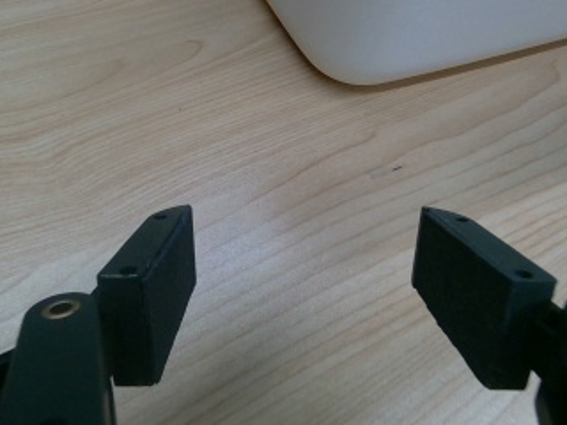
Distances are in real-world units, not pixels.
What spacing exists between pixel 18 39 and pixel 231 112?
11.7 cm

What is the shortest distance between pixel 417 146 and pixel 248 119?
81 mm

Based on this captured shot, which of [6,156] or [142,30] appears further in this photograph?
[142,30]

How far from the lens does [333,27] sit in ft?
0.551

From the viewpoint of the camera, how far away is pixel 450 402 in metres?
0.131

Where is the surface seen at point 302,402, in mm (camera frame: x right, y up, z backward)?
(6, -62, -125)

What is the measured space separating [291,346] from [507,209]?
11.5 centimetres

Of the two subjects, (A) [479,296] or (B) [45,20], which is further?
(B) [45,20]

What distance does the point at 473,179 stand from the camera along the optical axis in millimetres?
180

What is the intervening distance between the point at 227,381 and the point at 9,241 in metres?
0.096

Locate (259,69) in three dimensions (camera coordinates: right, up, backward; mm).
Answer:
(-13, 74, -199)

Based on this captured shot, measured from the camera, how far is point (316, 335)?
0.136m

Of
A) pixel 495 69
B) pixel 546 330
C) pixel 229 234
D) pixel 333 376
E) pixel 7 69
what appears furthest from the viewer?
pixel 495 69

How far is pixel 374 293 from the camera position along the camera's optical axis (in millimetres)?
147

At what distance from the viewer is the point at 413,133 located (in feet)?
0.625

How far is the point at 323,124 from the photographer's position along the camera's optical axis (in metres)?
0.186

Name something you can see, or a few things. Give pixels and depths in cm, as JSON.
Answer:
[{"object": "white tub", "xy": [440, 39], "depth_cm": 18.0}, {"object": "bench", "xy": [69, 131], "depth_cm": 16.5}]

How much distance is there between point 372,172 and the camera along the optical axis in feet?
0.575
